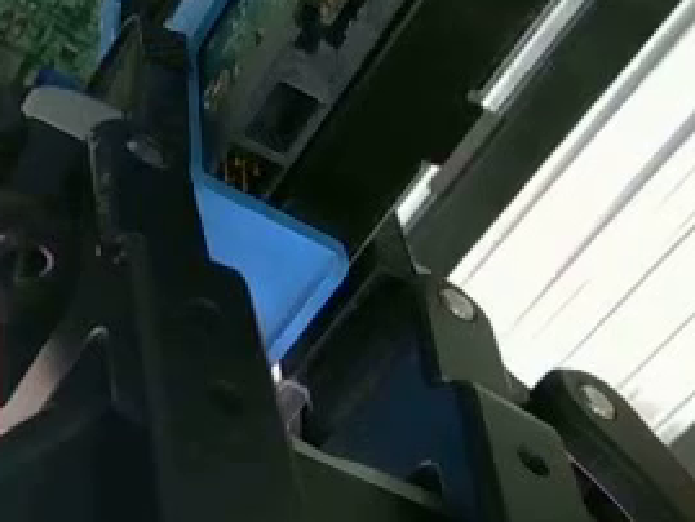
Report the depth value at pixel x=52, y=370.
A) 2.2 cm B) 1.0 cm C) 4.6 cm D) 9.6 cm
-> D
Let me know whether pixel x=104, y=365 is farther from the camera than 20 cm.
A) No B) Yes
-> A
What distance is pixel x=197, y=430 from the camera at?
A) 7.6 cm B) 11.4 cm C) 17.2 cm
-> A
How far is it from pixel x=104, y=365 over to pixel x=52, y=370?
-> 1.2 cm.
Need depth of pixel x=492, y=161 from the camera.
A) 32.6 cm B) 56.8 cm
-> A
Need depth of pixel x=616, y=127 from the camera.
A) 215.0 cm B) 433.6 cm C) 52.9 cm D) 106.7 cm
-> C
